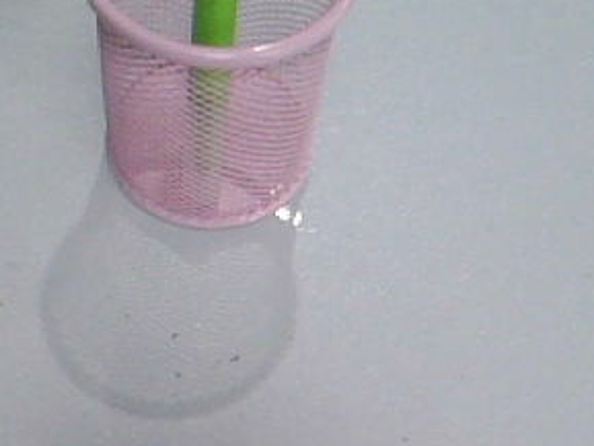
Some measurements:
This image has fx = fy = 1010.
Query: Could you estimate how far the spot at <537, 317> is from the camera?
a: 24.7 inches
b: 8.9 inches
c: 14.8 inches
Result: c
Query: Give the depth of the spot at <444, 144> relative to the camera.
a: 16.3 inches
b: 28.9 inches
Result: a
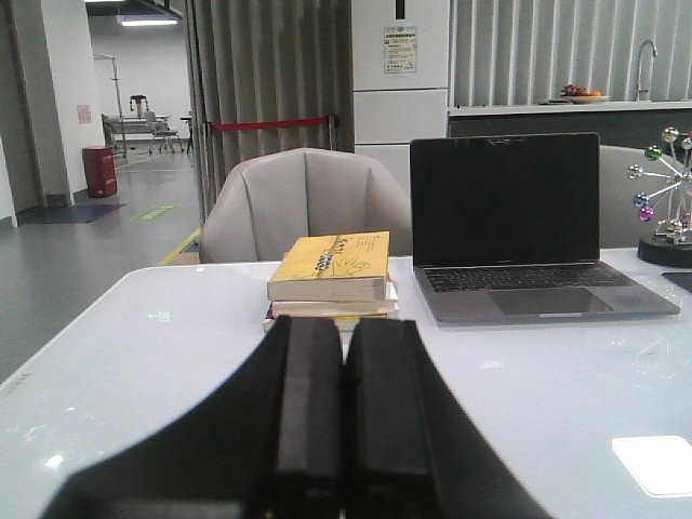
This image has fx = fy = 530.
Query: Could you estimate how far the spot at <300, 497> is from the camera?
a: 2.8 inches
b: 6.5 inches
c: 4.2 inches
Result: a
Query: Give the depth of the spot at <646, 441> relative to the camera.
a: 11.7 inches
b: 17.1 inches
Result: b
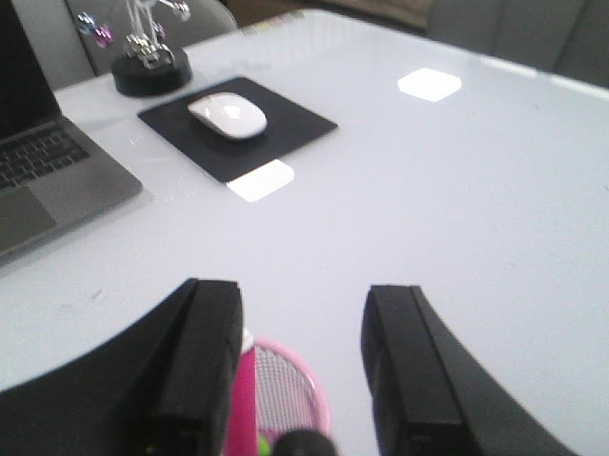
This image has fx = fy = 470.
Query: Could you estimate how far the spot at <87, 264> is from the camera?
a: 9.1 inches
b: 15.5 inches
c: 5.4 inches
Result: b
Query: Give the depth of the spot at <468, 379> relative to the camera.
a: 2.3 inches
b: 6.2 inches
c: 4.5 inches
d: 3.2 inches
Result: d
